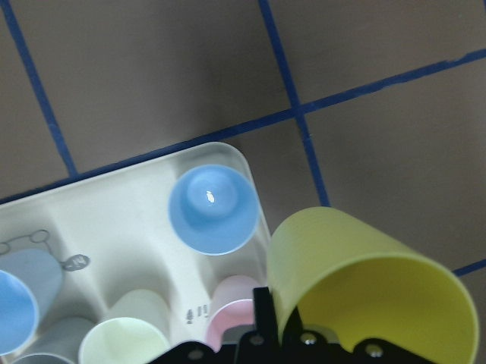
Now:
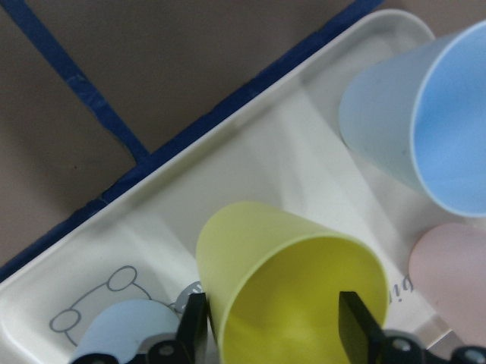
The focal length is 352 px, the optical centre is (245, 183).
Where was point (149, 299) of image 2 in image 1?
[50, 254]
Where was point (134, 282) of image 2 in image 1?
[45, 241]
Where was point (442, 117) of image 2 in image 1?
[233, 206]
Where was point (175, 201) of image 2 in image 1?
[83, 204]
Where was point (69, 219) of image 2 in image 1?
[24, 194]
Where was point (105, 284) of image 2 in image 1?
[29, 236]
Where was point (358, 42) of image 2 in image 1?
[209, 153]
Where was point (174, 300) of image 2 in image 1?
[64, 260]
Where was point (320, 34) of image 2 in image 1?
[190, 142]
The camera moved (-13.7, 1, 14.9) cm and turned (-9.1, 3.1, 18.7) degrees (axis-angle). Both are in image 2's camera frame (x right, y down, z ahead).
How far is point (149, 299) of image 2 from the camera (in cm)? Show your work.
In image 1: (50, 254)
Lens distortion: small
With the camera's turn undone = (50, 254) rotated by (9.1, -3.1, -18.7) degrees = (56, 261)
Parallax in x = 56 - 149 = -93 px
Pixels from centre = 56 - 245 = -189 px
Depth = (focal length · move right - pixels from centre · move ahead) / parallax = (352 · (-13.7) - (-189) · 14.9) / (-93) = (-4822.4 - (-2816.1)) / (-93) = -2006.3 / (-93) = 21.6 cm
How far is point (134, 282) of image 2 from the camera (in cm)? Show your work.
In image 1: (45, 241)
Lens distortion: small
With the camera's turn undone = (45, 241) rotated by (9.1, -3.1, -18.7) degrees = (46, 250)
Parallax in x = 46 - 134 = -88 px
Pixels from centre = 46 - 245 = -199 px
Depth = (focal length · move right - pixels from centre · move ahead) / parallax = (352 · (-13.7) - (-199) · 14.9) / (-88) = (-4822.4 - (-2965.1)) / (-88) = -1857.3 / (-88) = 21.1 cm
